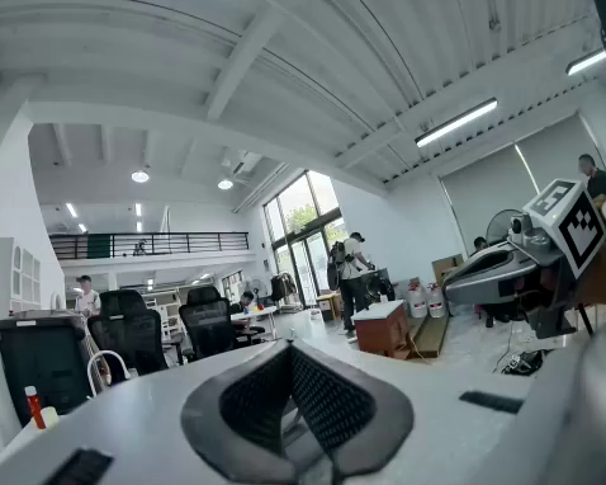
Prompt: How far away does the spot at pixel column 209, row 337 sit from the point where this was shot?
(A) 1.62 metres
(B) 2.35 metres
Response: (A)

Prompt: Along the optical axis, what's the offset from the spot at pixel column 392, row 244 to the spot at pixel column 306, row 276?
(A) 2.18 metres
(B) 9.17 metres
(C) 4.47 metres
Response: (A)

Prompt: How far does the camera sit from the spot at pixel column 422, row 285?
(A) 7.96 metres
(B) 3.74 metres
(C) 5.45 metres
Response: (B)

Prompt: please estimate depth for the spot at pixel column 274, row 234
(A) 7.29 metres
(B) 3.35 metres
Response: (A)

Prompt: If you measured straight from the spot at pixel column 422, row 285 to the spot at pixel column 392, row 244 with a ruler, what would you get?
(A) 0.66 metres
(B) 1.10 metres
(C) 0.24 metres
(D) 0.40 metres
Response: (B)

